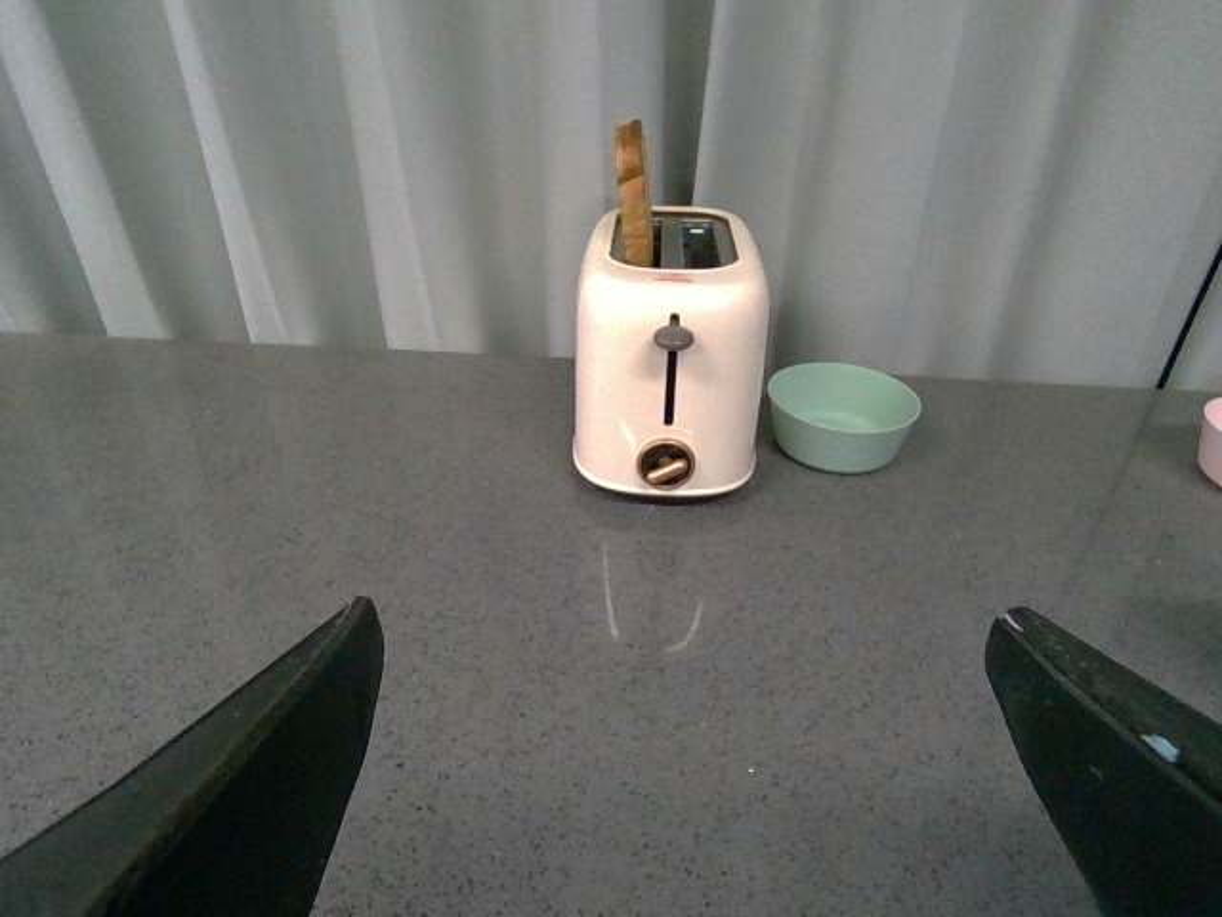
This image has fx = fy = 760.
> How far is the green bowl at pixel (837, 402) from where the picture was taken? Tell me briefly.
Approximately 0.667 metres.
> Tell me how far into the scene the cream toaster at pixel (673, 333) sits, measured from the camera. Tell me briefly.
About 0.459 metres.
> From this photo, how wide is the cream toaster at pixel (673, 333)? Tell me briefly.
Close to 0.125 metres.
